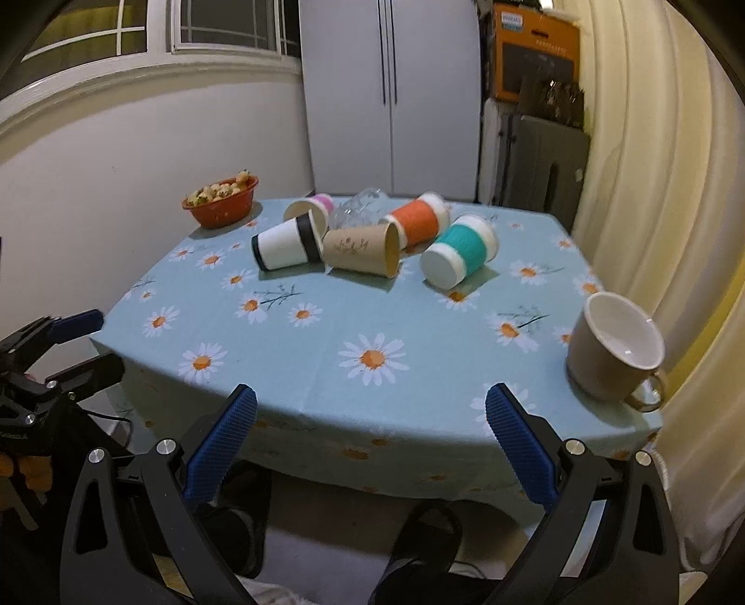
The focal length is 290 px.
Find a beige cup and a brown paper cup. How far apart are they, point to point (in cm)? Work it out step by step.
Beige cup: at (599, 345), depth ≈ 17.7 cm
Brown paper cup: at (358, 248), depth ≈ 33.6 cm
Gap across the image ≈ 22.6 cm
Depth gap = 33.6 − 17.7 = 15.9 cm
Total distance = √(gap across the image² + depth gap²) = √(22.6² + 15.9²) = 27.6 cm
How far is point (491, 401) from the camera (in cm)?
10.7
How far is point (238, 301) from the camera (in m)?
0.348
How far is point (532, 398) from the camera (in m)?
0.219
